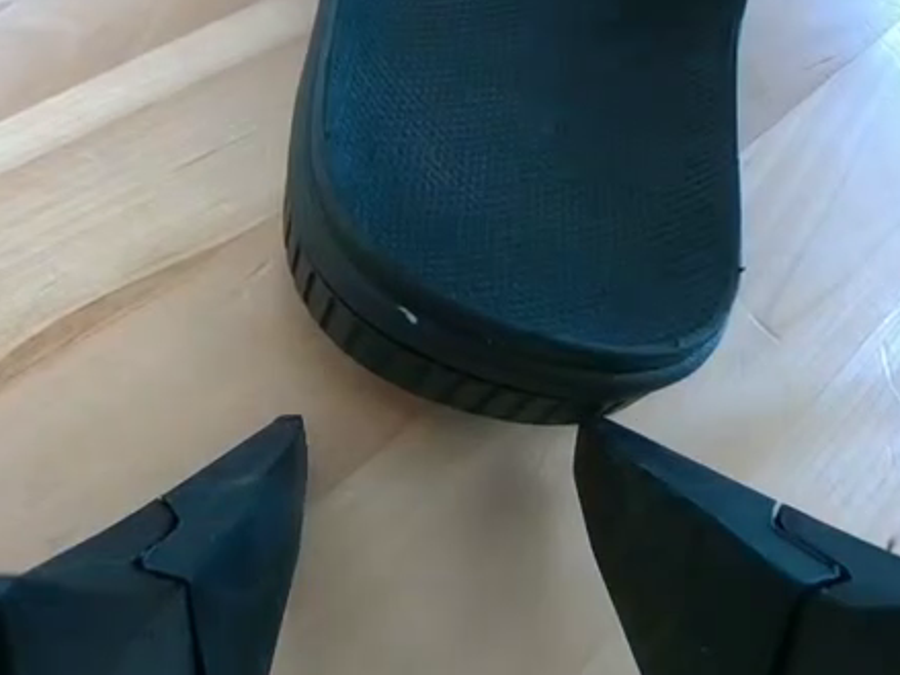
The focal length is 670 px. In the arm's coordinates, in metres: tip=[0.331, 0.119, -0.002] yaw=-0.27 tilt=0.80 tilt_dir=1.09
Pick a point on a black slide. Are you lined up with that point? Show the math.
Black slide: pixel (513, 202)
Where the gripper would land if lowered vertically: (412, 457)
Gap right in the image ≈ 0.010 m
Gap up in the image ≈ 0.035 m
Image right, in the arm's axes = (cos(yaw), sin(yaw)) = (cos(-0.27), sin(-0.27)) = (0.964, -0.267)
Image up, in the arm's axes = (-sin(yaw), cos(yaw)) = (0.267, 0.964)
Move = gap right × image right + gap up × image up = 0.010 × (0.964, -0.267) + 0.035 × (0.267, 0.964) = (0.019, 0.031) m
New position = tip + move = (0.331, 0.119) + (0.019, 0.031) = (0.350, 0.150) m
Distance to move = √(0.019² + 0.031²) = 0.036 m
Lined up (within 0.02 m)? 0.036 ≥ 0.02, so no
